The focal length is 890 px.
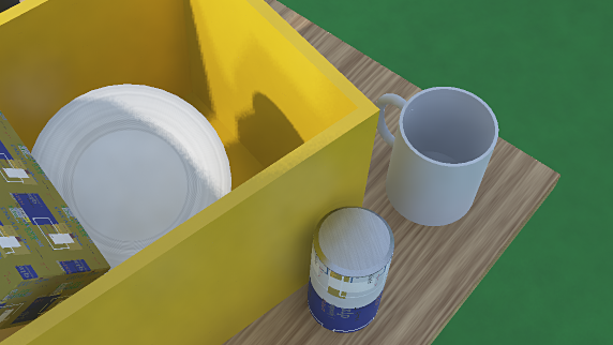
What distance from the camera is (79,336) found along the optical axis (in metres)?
0.596

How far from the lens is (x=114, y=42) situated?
0.805 m

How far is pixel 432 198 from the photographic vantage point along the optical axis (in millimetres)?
828

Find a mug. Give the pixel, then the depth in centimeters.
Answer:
[442,138], 89.2 centimeters

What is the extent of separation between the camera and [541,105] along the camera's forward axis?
69.04 inches

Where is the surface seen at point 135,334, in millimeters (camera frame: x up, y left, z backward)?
(-122, 128, -654)

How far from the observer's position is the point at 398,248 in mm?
854

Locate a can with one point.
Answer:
(348,268)

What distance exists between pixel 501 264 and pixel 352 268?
911mm

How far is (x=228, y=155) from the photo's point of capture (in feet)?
2.955

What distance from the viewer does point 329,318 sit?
2.558 ft

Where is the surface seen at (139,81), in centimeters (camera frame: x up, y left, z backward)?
(8.9, 16.4, -87.0)

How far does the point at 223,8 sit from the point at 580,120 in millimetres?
1141

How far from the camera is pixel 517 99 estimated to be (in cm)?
176.0
